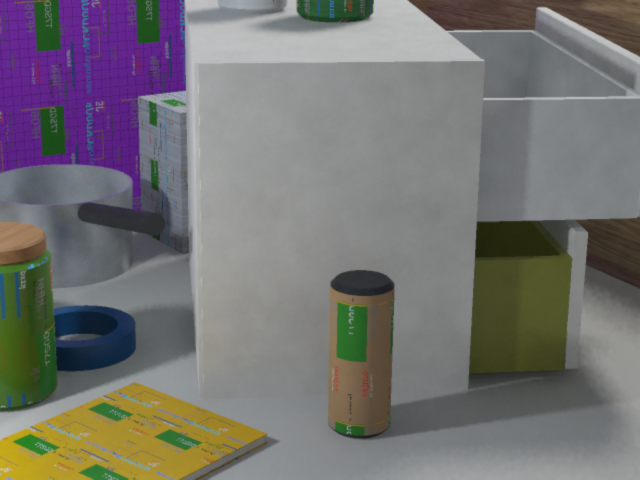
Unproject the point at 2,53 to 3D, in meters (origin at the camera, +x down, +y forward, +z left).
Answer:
(-0.267, 1.910, 0.454)

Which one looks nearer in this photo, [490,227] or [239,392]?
[239,392]

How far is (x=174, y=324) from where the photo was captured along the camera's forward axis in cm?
135.7

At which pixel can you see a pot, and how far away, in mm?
(80, 223), 1437 mm

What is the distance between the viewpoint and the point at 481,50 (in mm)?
1501

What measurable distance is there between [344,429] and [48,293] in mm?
282

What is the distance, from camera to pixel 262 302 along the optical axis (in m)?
1.165

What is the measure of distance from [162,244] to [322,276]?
0.477 metres

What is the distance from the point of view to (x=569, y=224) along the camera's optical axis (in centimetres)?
121.5

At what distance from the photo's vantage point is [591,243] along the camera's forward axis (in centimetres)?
160.3

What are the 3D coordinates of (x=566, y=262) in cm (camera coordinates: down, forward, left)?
(2.0, 120.4, -22.2)

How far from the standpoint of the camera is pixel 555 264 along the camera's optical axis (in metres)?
1.204

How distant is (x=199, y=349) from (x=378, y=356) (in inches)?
6.88

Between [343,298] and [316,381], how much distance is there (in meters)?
0.141

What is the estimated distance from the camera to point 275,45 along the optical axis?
1.182m

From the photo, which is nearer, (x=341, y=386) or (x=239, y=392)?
(x=341, y=386)

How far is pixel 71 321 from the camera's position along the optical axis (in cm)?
132.4
